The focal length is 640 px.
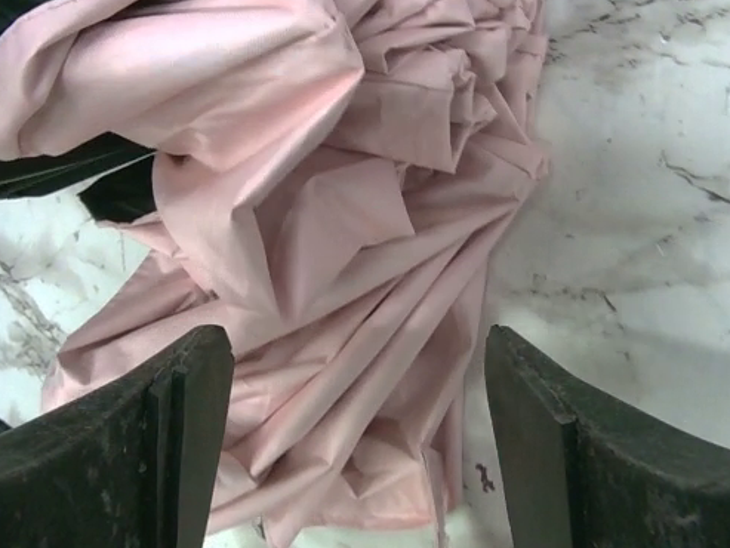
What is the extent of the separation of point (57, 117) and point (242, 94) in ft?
0.118

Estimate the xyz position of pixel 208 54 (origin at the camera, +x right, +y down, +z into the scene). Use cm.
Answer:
(-2.6, -3.6, 10.4)

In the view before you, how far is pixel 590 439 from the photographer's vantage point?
8.1cm

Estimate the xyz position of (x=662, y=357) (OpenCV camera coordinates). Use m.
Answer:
(0.079, 0.022, 0.169)

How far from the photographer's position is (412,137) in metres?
0.139

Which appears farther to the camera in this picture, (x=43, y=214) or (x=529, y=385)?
(x=43, y=214)

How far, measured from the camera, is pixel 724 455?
0.075 metres

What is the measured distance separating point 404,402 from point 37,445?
129mm

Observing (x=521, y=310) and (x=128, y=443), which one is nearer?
(x=128, y=443)

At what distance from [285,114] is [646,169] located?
101 mm

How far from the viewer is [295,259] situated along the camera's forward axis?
0.145 metres

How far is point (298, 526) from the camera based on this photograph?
0.196 meters

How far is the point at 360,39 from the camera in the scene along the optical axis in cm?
12.3

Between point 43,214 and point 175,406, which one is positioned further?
point 43,214

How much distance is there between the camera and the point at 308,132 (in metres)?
0.113

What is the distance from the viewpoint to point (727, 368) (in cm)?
16.0

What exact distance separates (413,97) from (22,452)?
9.3 centimetres
